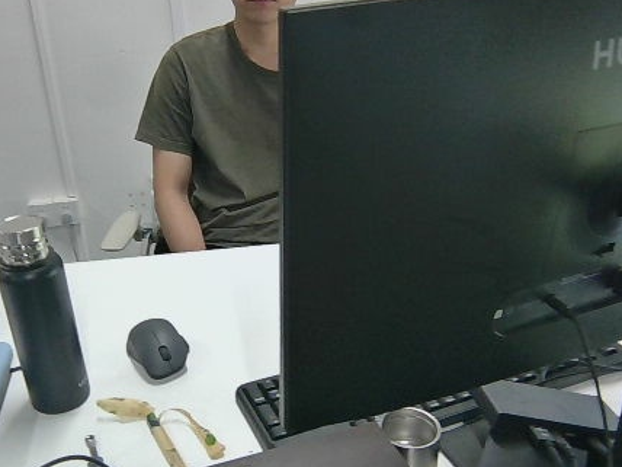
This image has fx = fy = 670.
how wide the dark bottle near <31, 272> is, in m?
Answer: It measures about 0.065 m.
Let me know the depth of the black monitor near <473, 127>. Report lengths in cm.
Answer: Somewhere near 43.2 cm.
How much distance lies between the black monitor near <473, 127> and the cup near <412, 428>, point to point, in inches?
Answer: Around 13.3 in.
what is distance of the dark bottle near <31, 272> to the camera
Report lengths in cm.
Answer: Approximately 69.4 cm.
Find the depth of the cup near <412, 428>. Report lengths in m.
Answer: It's about 0.657 m away.
